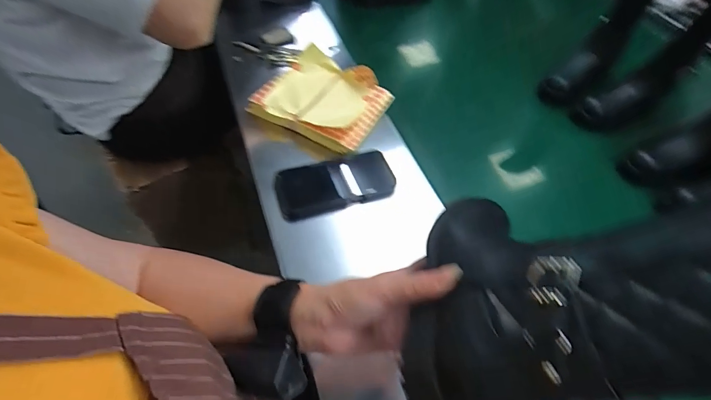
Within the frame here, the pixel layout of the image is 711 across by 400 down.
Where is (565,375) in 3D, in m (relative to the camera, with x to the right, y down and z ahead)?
(0.110, 0.092, 0.192)

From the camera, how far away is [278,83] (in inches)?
24.29

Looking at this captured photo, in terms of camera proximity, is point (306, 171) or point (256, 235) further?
point (256, 235)

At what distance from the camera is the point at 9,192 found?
0.756ft

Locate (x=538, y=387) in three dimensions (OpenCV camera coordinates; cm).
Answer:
(10.0, 10.2, 20.1)

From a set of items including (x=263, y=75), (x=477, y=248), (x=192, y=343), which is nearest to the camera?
(x=192, y=343)

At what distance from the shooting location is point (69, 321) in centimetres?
20.1

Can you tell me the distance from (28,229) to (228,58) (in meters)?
0.521

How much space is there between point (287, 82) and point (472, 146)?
55.4cm

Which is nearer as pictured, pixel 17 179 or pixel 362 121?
pixel 17 179

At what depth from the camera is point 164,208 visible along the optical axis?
2.578 ft

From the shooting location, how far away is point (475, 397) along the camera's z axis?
22.0 cm

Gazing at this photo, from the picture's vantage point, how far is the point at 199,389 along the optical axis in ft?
0.759

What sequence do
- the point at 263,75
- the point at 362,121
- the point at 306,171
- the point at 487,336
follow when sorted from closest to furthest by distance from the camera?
1. the point at 487,336
2. the point at 306,171
3. the point at 362,121
4. the point at 263,75

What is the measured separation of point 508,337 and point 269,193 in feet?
1.205

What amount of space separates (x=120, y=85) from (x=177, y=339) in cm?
55.8

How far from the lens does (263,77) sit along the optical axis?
0.678 m

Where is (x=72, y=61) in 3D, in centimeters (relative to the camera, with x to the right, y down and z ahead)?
(-44.4, -21.7, 57.6)

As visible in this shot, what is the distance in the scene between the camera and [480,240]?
297 millimetres

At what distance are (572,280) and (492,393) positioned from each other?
81mm

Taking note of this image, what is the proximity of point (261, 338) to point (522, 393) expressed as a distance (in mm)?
196

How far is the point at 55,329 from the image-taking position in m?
0.194
